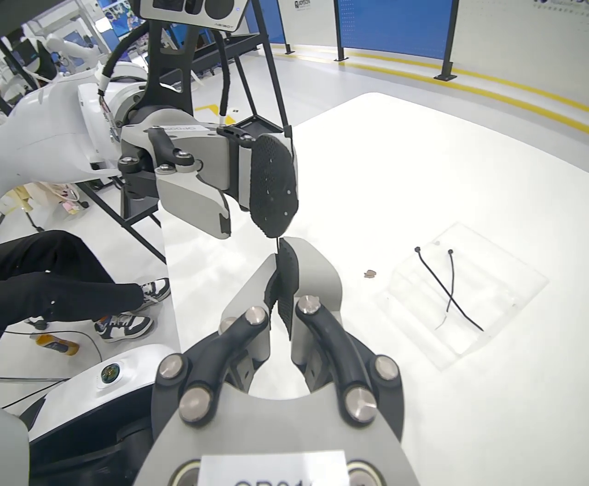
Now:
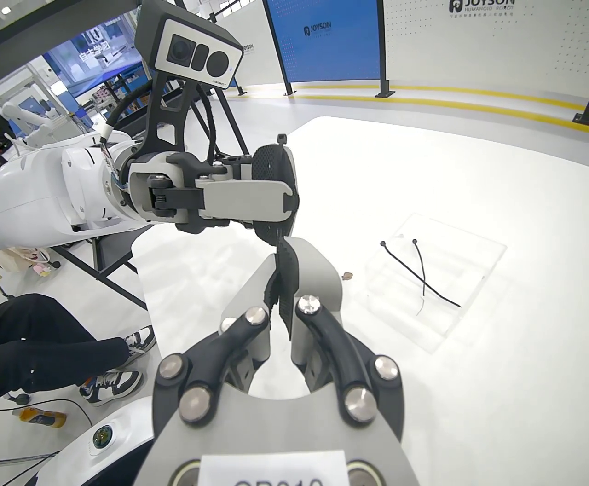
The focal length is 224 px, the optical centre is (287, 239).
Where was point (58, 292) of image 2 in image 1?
[83, 231]
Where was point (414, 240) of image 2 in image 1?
[450, 250]
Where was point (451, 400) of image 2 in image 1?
[452, 420]
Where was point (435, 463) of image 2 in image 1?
[423, 475]
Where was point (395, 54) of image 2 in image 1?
[461, 35]
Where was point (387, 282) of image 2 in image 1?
[410, 288]
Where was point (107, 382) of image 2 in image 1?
[120, 322]
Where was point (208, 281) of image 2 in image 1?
[227, 251]
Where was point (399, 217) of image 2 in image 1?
[436, 222]
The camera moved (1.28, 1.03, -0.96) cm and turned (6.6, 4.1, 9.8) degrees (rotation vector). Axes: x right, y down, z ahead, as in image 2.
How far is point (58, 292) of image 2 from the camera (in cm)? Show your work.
Match in image 1: (83, 231)
Lens distortion: too large to triangulate
Depth by eye ≈ 139.4 cm
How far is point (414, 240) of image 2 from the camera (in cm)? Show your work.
Match in image 1: (450, 250)
Lens distortion: small
Corrected for the turn = (450, 250) rotated by (-6.6, -4.1, -9.8) degrees = (429, 249)
Disparity in x = 429 - 414 = 15 px
Pixels from centre = 429 - 287 = 142 px
Depth = (focal length * move right - pixels from centre * move ahead) / disparity = (224 * 1.28 - 142 * (-0.96)) / 15 = (286.72 - (-136.32)) / 15 = 423.04 / 15 = 28.2 cm
